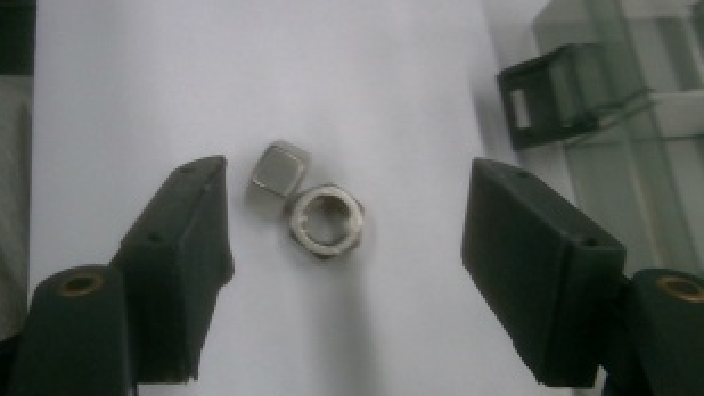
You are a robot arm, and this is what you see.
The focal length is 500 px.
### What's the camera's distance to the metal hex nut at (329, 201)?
about 14.7cm

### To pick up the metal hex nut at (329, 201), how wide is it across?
about 2.1cm

